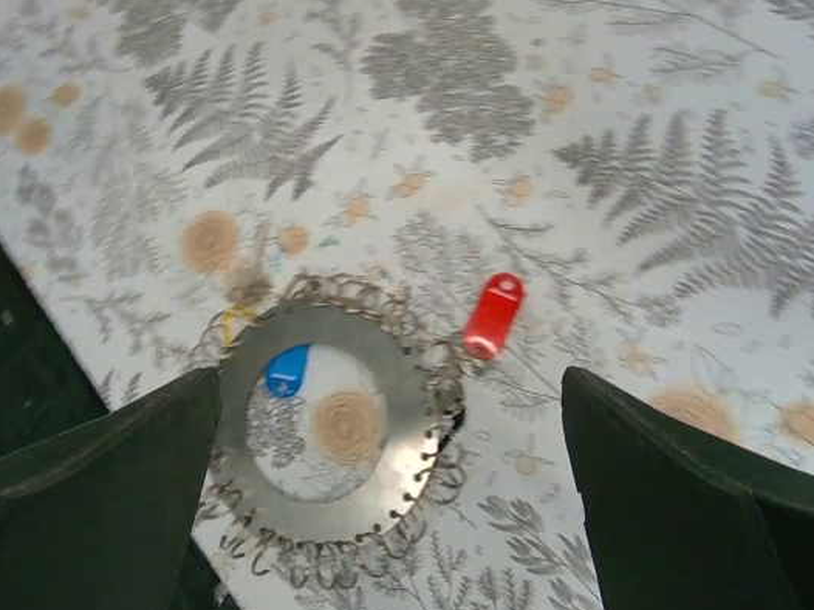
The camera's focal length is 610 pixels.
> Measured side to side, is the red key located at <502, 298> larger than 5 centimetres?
Nope
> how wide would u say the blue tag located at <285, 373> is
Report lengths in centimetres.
Somewhere near 2.3 centimetres.
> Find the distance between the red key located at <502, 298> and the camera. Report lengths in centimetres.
The camera is 32.5 centimetres from the red key located at <502, 298>.
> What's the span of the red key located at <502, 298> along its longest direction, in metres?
Looks like 0.047 metres.
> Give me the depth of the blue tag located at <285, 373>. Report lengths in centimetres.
Depth: 34.9 centimetres.
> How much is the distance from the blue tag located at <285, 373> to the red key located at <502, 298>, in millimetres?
Best guess: 130 millimetres.
